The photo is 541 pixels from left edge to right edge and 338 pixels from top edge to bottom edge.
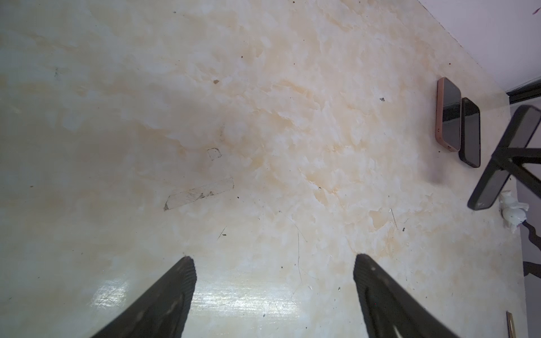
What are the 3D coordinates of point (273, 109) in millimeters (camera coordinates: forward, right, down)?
(241, -1, -62)

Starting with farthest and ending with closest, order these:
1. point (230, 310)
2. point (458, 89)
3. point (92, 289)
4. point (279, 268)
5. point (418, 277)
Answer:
point (458, 89) > point (418, 277) > point (279, 268) > point (230, 310) > point (92, 289)

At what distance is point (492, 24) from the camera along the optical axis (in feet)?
1.600

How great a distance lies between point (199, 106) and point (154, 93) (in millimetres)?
43

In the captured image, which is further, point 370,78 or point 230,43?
point 370,78

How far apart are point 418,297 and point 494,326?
0.259 m

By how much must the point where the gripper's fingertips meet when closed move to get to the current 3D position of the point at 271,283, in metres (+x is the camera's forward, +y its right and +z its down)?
(0.117, -0.001, 0.077)

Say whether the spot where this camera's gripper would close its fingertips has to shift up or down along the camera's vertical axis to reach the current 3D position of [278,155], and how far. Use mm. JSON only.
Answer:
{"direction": "up", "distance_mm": 58}

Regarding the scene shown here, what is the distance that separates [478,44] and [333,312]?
760mm

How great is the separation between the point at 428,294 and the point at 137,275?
0.423m

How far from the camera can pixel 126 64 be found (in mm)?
180

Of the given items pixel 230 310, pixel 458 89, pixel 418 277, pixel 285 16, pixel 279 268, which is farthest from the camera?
pixel 458 89

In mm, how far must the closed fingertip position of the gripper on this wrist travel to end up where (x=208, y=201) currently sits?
122

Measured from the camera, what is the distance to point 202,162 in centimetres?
19.7

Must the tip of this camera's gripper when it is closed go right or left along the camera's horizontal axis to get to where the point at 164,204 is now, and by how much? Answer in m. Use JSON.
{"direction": "left", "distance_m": 0.102}

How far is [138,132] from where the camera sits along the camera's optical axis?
0.177 m

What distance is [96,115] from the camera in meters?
0.166

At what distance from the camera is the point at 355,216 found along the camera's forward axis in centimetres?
27.4

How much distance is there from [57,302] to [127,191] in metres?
0.085

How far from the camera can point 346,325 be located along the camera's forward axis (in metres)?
0.244

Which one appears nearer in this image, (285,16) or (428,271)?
(285,16)

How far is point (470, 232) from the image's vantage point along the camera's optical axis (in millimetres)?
399

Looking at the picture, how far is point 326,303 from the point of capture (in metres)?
0.237

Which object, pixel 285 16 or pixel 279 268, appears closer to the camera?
pixel 279 268

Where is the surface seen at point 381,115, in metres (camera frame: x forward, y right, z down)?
(0.328, 0.188, -0.075)

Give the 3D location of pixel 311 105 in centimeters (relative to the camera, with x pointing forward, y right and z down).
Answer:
(26.7, 5.3, -7.4)

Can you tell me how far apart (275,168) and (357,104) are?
7.04 inches
